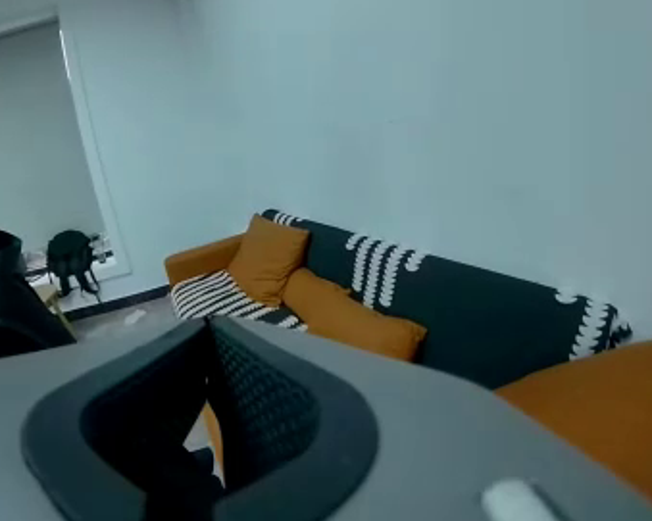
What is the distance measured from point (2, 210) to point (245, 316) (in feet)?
6.816

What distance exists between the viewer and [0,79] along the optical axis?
92.9 cm

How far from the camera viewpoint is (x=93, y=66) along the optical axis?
123.2 centimetres

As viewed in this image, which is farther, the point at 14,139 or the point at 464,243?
the point at 14,139

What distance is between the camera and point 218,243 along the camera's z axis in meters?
1.541

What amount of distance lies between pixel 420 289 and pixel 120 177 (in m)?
1.903

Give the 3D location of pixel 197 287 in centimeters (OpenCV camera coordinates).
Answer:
(-62.8, 16.0, 139.6)

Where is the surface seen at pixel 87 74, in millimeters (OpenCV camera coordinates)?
(-1551, -1228, 1228)

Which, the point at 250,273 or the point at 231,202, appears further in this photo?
the point at 231,202

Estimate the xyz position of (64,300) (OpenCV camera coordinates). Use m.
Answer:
(-1.836, 0.432, 1.613)

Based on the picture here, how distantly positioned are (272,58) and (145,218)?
4.734 ft

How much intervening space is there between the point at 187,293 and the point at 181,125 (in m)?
1.235

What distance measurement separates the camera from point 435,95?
2.105ft

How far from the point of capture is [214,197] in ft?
6.638

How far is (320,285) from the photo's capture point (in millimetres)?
1096

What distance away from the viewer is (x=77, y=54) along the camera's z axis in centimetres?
113.8

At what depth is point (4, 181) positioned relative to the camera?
121.5 cm

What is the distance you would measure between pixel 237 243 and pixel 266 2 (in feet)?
3.970

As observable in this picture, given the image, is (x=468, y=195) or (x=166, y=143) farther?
(x=166, y=143)

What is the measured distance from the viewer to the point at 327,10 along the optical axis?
2.367ft

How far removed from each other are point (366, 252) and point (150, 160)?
5.326 ft
